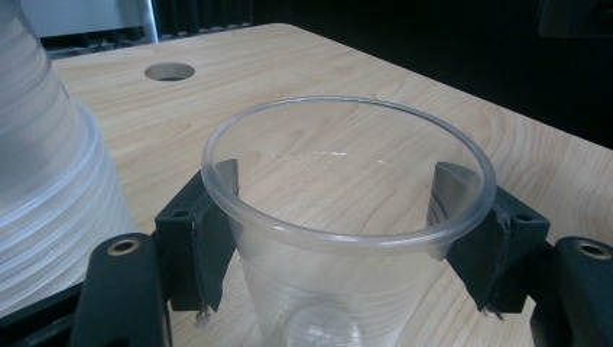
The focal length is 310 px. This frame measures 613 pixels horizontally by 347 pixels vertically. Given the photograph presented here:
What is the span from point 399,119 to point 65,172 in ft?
0.334

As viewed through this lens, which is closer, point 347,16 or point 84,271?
point 84,271

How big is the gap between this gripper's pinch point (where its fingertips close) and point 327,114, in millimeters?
32

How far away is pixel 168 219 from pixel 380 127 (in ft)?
0.274

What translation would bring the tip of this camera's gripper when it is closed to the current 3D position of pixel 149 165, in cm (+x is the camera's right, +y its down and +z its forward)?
(-11.7, -1.3, 10.0)

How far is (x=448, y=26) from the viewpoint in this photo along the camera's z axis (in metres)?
1.020

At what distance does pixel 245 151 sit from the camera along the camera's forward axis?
9.9 centimetres

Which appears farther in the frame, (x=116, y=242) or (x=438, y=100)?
(x=438, y=100)

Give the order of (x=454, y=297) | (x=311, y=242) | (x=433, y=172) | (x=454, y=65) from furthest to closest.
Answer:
(x=454, y=65)
(x=454, y=297)
(x=433, y=172)
(x=311, y=242)

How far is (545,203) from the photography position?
231mm

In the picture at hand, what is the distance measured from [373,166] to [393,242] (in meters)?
0.076

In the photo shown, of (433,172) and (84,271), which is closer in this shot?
(84,271)

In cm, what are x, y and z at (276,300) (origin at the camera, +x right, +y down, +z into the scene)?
(-0.8, 3.2, 8.1)

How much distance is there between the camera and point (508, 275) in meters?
0.073

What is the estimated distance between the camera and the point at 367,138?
126mm

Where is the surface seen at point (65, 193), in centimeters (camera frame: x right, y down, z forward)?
(-5.7, 0.4, 7.3)

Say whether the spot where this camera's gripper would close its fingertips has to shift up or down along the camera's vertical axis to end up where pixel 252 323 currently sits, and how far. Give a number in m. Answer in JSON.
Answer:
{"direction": "down", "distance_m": 0.060}

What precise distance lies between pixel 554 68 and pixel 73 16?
5.769ft

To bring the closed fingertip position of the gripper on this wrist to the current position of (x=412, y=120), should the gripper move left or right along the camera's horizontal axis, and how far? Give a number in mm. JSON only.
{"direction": "right", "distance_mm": 28}

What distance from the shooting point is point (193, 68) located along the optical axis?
34.4 centimetres

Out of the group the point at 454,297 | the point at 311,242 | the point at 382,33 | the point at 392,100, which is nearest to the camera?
the point at 311,242

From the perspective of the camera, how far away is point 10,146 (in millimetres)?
63

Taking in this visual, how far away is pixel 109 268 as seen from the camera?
6.1 centimetres

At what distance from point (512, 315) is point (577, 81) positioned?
3.280 ft

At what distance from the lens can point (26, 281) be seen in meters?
0.068

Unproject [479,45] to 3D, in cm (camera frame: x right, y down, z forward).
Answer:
(54.4, -40.5, 98.2)

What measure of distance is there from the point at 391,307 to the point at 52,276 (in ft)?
0.272
